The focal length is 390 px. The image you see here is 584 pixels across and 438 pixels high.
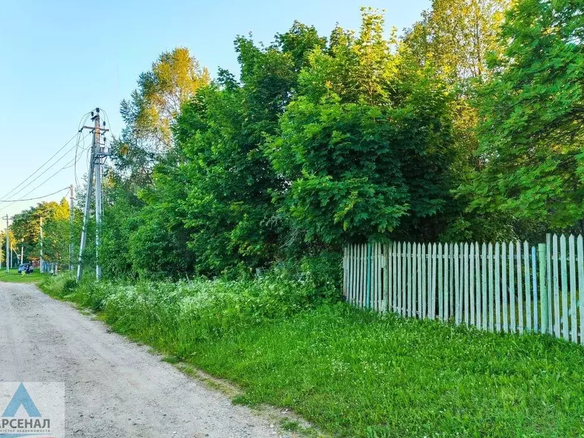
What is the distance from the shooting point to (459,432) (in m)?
3.40

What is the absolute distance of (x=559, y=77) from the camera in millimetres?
6317

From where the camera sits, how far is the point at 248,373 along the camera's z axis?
5.45 meters

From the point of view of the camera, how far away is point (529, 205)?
6.44 meters

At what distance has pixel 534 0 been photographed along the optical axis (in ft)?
22.3

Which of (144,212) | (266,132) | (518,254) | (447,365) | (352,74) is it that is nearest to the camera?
(447,365)

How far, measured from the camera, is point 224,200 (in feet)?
44.3

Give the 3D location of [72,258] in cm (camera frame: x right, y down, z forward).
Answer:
(-1277, 229, 2280)

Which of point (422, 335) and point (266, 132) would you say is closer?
point (422, 335)

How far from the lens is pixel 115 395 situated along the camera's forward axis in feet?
16.6

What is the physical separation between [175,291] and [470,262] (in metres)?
7.60

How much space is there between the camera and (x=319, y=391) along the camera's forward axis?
4.56 m

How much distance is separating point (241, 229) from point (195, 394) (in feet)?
24.7

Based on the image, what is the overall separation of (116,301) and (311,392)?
346 inches

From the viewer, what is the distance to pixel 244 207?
502 inches

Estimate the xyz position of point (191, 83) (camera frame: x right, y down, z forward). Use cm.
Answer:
(-734, -991, 2869)

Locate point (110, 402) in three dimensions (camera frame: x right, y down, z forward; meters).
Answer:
(-2.24, 2.27, 4.81)

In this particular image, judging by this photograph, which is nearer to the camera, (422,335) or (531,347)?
(531,347)

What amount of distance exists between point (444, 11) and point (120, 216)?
18.3 metres

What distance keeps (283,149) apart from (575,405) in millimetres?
7315

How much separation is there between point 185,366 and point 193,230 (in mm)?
10452

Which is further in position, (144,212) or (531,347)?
(144,212)

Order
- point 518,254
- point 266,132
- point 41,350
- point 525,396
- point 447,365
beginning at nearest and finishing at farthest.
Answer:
point 525,396 → point 447,365 → point 518,254 → point 41,350 → point 266,132
